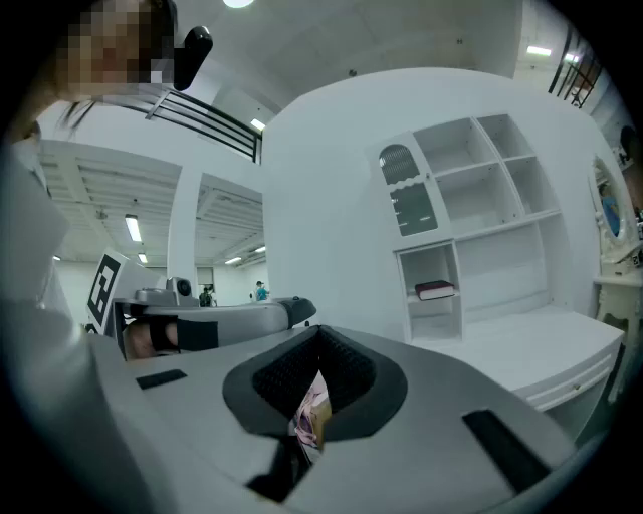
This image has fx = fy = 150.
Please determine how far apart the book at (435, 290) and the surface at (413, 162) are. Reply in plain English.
roughly 644 millimeters

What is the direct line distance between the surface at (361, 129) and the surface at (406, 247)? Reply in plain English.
That's roughly 1095 millimeters.

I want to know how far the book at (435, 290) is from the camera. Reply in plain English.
Somewhere near 567 millimeters.

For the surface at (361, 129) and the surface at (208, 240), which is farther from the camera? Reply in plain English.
The more distant is the surface at (208, 240).

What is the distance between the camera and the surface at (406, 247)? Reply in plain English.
672 millimeters, roughly.

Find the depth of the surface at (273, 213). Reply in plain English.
Around 1634 millimeters.

